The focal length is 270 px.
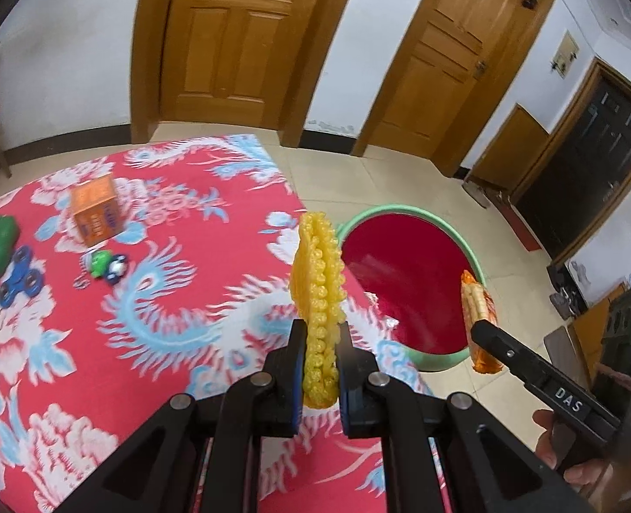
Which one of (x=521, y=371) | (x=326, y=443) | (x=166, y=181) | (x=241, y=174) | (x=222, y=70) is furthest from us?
(x=222, y=70)

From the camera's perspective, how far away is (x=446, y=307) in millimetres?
414

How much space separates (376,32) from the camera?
3.182ft

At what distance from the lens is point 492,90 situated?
1343 mm

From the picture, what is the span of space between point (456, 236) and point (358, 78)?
4.032 ft

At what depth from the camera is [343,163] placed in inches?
59.87

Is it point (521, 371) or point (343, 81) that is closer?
point (521, 371)

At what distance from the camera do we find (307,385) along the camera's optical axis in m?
0.087

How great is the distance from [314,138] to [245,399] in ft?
5.167

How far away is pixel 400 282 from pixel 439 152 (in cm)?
190.5

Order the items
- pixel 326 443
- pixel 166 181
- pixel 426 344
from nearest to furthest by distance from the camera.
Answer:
pixel 326 443 → pixel 166 181 → pixel 426 344

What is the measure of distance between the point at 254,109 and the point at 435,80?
124.4 cm

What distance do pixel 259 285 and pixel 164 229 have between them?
0.366ft

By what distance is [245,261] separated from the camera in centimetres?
23.3

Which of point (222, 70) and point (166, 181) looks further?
point (222, 70)

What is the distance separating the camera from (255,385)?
70 millimetres

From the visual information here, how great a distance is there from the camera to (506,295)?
1.222m

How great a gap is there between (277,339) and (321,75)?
1375 millimetres

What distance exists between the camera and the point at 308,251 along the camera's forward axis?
12.1cm

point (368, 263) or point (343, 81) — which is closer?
point (368, 263)

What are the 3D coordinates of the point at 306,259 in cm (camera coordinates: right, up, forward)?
(-0.4, -0.2, 12.1)

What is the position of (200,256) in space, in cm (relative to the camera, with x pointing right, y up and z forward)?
(-10.3, 0.1, 22.3)

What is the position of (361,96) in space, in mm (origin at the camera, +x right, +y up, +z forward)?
(251, 899, 1285)
